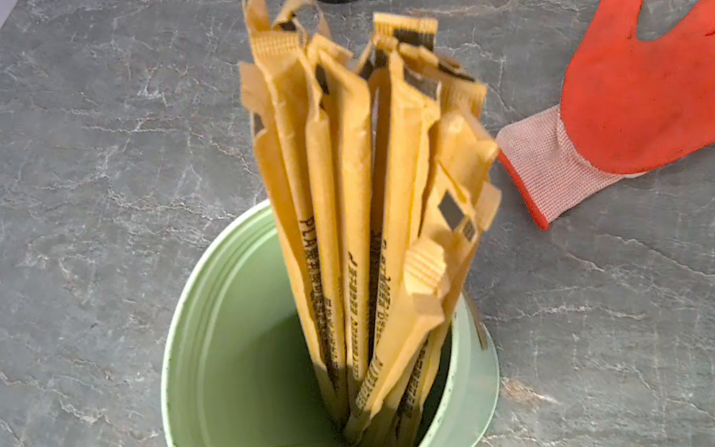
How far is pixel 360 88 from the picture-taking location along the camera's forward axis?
11.4 cm

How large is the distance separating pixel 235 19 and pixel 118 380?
28.3cm

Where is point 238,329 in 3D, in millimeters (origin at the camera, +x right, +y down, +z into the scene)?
(-47, 41, 208)

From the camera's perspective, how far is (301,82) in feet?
0.395

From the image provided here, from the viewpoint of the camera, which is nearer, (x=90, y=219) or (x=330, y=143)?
(x=330, y=143)

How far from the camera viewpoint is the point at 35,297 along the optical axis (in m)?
0.422

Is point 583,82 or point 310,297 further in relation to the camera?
point 583,82

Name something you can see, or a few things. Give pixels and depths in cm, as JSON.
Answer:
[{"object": "orange-red rubber-palmed glove", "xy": [680, 81], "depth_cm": 29.2}, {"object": "straws", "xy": [366, 203], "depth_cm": 13.3}]

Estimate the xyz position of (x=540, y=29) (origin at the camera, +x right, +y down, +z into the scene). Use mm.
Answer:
(131, -127, 348)

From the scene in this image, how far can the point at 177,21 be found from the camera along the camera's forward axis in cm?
47.0

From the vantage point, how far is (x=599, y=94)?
1.004ft

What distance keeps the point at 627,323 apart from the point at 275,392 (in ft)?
0.649

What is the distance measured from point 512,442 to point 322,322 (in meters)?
0.153

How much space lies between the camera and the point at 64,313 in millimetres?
406

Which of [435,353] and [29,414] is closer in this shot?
[435,353]

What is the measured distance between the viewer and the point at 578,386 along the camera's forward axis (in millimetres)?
264

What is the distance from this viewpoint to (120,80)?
469 millimetres

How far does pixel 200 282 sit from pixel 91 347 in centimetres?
25.0
